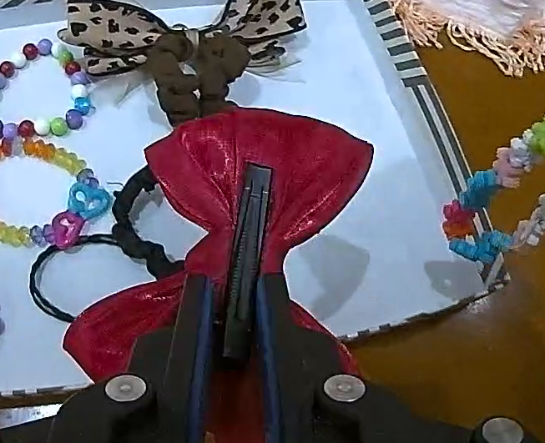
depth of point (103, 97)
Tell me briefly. The camera sees point (103, 97) at a depth of 27.2 centimeters.
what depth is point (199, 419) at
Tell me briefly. Point (199, 419) appears at a camera distance of 8.1 centimeters.
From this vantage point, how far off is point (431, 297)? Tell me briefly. The camera depth at point (431, 297) is 26.4 centimeters.
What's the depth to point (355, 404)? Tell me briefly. Measured from the camera, point (355, 404) is 8.0 centimeters away.
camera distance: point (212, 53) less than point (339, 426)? No.
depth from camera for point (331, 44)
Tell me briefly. Point (331, 44) lies at roughly 31.9 centimeters from the camera.
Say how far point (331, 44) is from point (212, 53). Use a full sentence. A string stretched from point (331, 44) to point (212, 53) would measure 9.3 centimeters.
